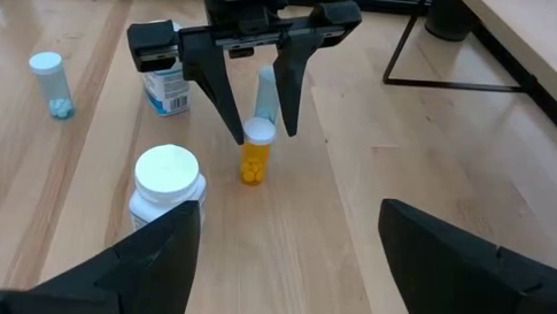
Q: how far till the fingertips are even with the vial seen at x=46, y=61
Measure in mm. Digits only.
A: 236
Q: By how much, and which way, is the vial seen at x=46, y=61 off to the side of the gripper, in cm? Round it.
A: left: 19
